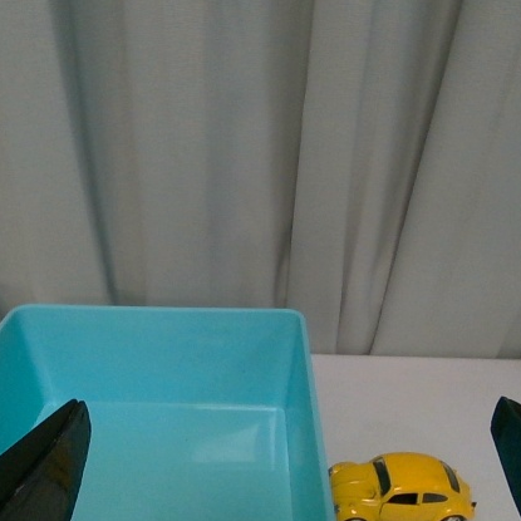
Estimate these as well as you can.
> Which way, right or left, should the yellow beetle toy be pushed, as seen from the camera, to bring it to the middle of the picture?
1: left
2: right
1: left
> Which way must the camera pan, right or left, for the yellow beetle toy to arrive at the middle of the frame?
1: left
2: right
2: right
